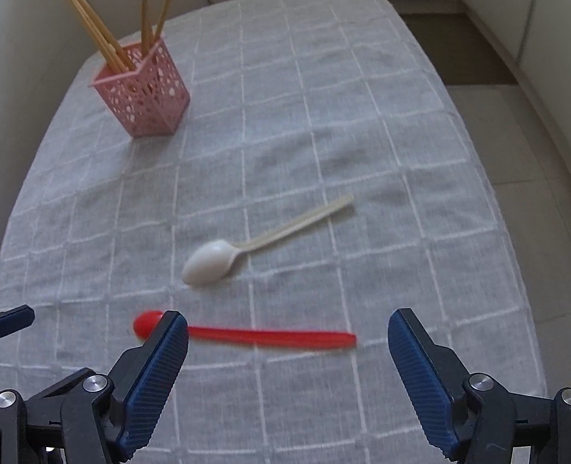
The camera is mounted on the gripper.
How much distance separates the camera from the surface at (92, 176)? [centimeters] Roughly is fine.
37 cm.
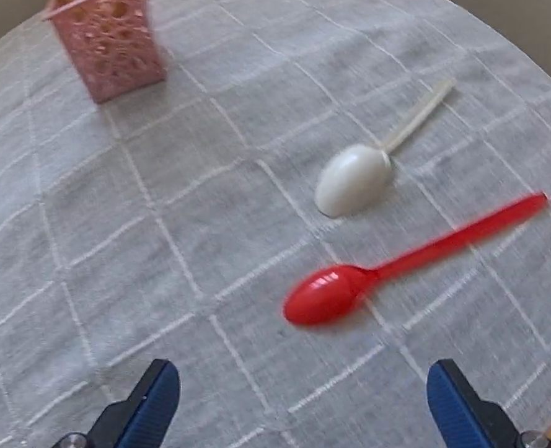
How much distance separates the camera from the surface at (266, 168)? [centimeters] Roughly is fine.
23 cm.
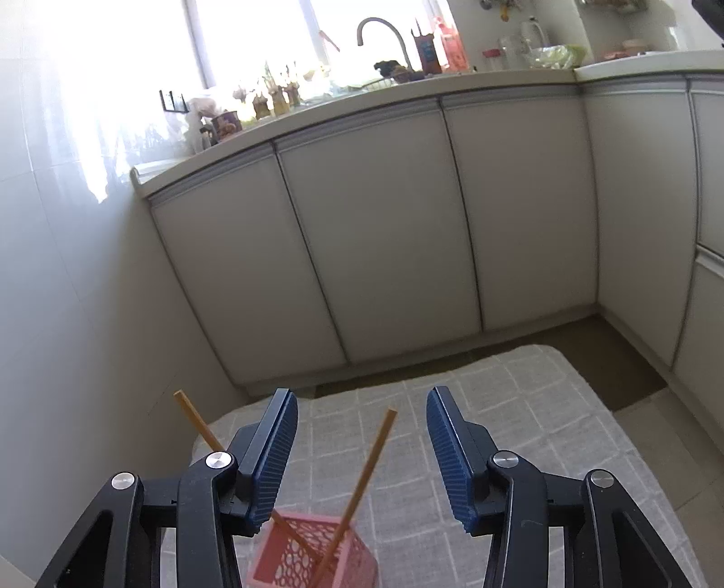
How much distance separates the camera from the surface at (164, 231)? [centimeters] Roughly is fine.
77 cm.
